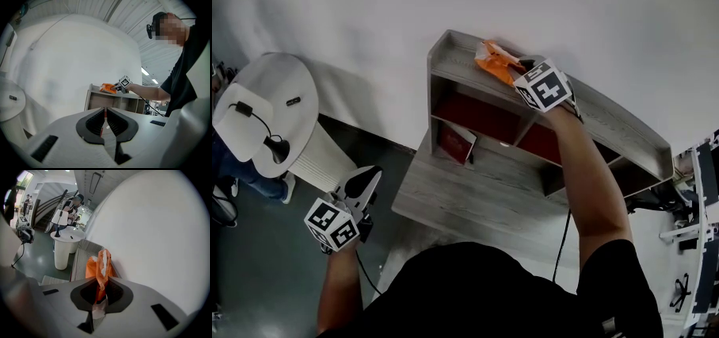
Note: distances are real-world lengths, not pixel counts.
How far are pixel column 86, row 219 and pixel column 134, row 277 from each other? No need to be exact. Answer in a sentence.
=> They're about 558 cm apart.
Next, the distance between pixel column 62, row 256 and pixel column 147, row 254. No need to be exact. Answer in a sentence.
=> It's about 107 cm.
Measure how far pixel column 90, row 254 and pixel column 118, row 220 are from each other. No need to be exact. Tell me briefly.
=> ~23 cm
